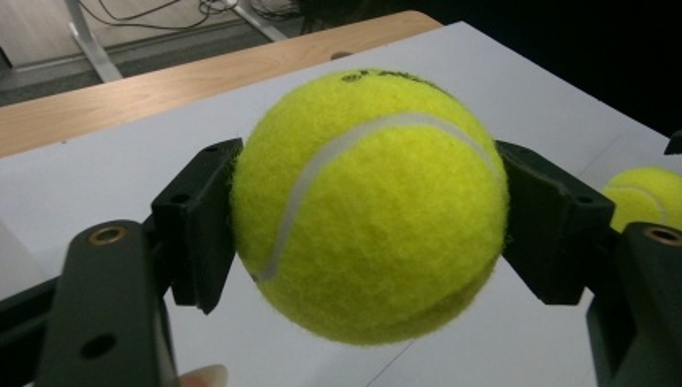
Prompt: Guess how far the spot at pixel column 91, row 29 is from the lens.
Response: 164.2 centimeters.

Prompt: Judging from the image, how far is the spot at pixel column 390, row 118 from the spot at pixel column 681, row 265?
Response: 5.8 centimeters.

Prompt: what depth is the spot at pixel column 220, row 23 at
Response: 189.4 centimeters.

Prompt: Estimate depth: the spot at pixel column 681, row 265.
Response: 6.1 centimeters.

Prompt: Taking 36 centimeters as the threshold, is the spot at pixel column 0, row 252 beyond it from the camera?
Response: No.

